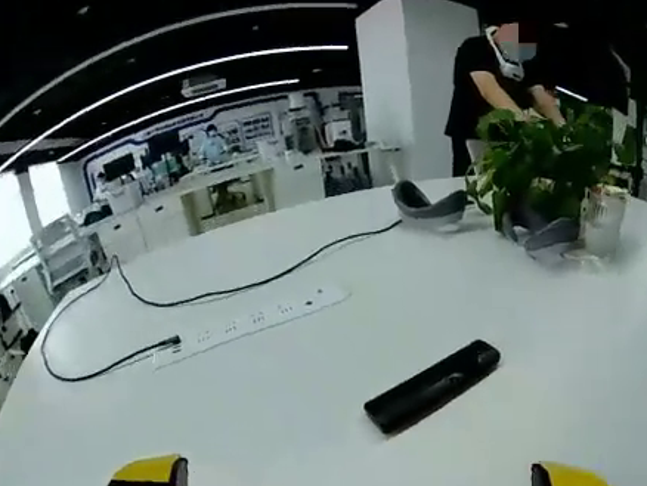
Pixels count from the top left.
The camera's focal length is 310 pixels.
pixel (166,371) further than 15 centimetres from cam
yes
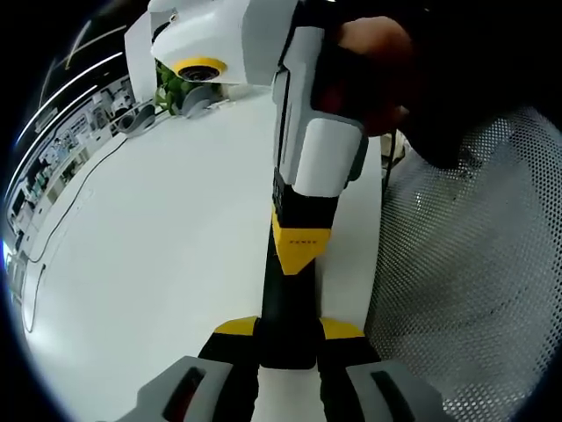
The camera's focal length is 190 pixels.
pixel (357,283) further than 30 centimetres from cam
no
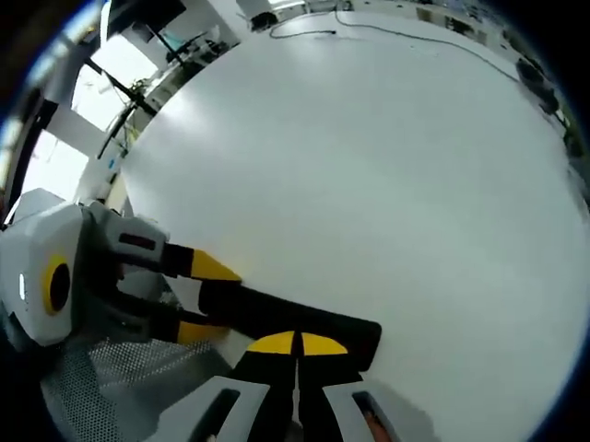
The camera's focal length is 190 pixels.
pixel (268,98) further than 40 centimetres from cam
no
